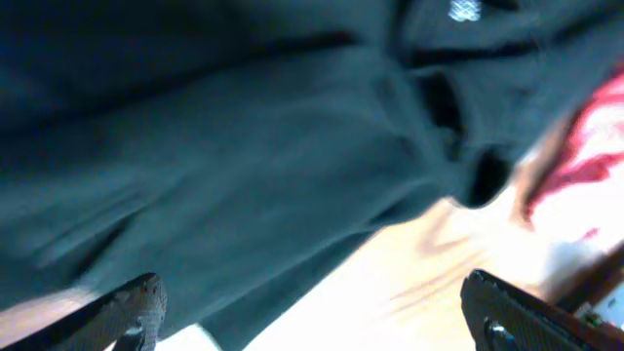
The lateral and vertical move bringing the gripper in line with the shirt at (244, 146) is 38 mm to the left and 10 mm up.
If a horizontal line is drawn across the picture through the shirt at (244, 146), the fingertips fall below it.
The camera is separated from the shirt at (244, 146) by 173 mm.
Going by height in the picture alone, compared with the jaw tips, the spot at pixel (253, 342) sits lower.
